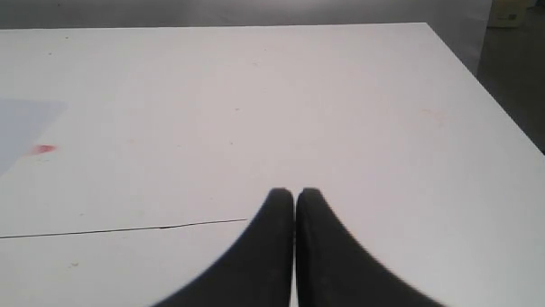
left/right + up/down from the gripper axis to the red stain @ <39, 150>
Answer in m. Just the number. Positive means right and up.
(-0.230, -0.100)
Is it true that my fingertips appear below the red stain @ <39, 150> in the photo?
yes
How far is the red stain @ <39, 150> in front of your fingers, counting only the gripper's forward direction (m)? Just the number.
0.283
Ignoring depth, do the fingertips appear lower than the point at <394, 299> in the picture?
no
